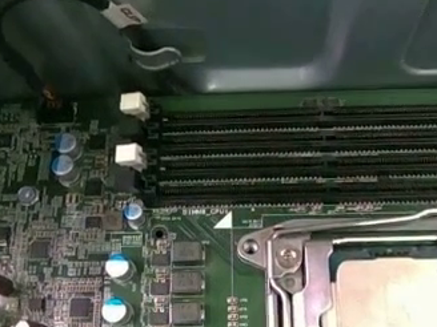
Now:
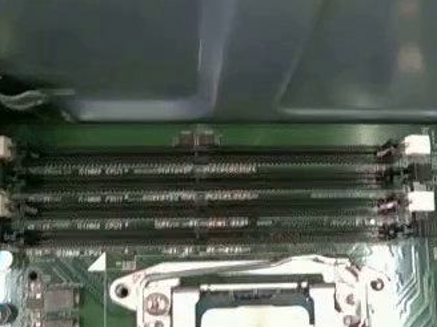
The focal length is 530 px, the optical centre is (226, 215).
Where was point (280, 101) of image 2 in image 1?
[405, 59]
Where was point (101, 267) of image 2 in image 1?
[228, 225]
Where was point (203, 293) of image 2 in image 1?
[336, 246]
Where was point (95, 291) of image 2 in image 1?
[221, 249]
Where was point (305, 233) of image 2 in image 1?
out of view
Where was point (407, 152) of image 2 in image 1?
out of view
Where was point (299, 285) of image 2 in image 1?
out of view
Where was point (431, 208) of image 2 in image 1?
out of view
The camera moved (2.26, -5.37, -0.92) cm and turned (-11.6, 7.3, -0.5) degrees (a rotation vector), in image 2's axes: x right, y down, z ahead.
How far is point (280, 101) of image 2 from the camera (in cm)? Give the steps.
In image 1: (405, 59)
Lens distortion: small
With the camera's turn undone = (405, 59) rotated by (11.6, -7.3, 0.5) degrees = (346, -57)
Shift in y = -57 − 101 = -158 px
Pixels from centre = -57 − 215 = -272 px
Depth = (focal length × move down − pixels from centre × move ahead) ÷ shift = (530 × (-5.37) − (-272) × (-0.92)) ÷ (-158) = (-2846.1 − 250.24) ÷ (-158) = -3096.34 ÷ (-158) = 19.6 cm
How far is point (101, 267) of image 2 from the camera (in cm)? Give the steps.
In image 1: (228, 225)
Lens distortion: small
With the camera's turn undone = (228, 225) rotated by (11.6, -7.3, 0.5) degrees = (160, 116)
Shift in y = 116 − 267 = -151 px
Pixels from centre = 116 − 215 = -99 px
Depth = (focal length × move down − pixels from centre × move ahead) ÷ shift = (530 × (-5.37) − (-99) × (-0.92)) ÷ (-151) = (-2846.1 − 91.08) ÷ (-151) = -2937.18 ÷ (-151) = 19.5 cm
